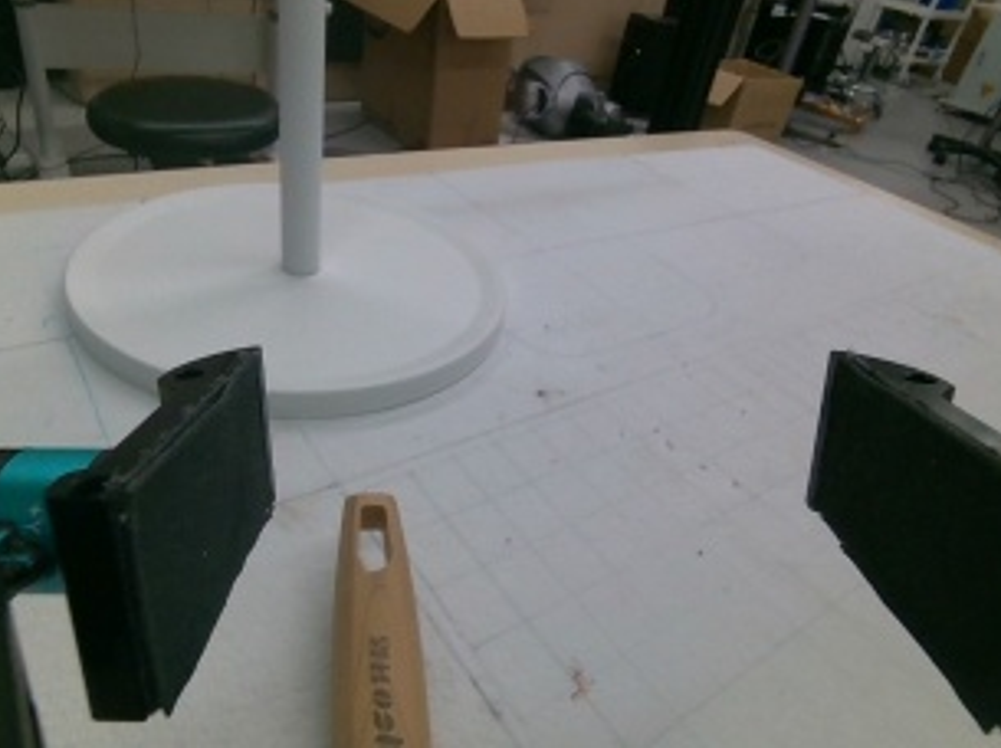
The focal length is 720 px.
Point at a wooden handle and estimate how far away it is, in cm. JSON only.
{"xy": [379, 651], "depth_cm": 17.9}
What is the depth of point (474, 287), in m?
0.371
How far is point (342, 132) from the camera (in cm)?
250.4
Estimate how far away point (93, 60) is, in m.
1.741
